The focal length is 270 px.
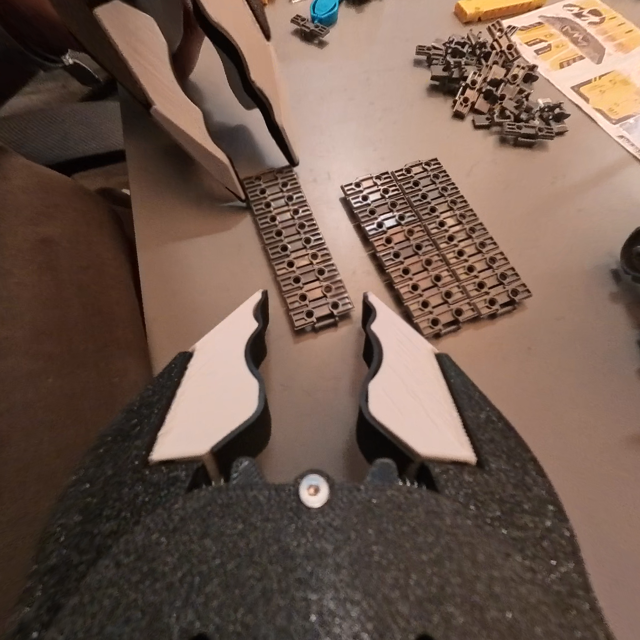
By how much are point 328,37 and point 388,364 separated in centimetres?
32.4

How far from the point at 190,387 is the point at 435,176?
208 millimetres

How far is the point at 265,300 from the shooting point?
0.13m

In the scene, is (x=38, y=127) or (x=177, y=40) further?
(x=38, y=127)

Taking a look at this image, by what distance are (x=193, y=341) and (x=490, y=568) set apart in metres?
0.16

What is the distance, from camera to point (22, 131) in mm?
290

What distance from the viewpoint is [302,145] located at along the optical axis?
0.691 ft

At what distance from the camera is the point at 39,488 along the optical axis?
0.354 feet

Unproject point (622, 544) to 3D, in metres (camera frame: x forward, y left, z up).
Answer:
(0.131, -0.147, -0.109)

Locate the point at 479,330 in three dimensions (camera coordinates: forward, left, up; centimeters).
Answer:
(16.5, -9.8, -0.6)

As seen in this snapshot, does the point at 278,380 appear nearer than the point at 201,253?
Yes

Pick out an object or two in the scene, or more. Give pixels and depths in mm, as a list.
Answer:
- printed sheet [589, 69]: 241 mm

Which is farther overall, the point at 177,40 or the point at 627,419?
the point at 177,40

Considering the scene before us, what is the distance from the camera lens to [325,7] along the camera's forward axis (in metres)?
0.25

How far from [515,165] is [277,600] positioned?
0.28m

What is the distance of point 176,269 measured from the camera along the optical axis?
0.18m

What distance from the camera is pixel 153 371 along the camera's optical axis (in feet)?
0.51

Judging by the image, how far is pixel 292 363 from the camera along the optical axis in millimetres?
157
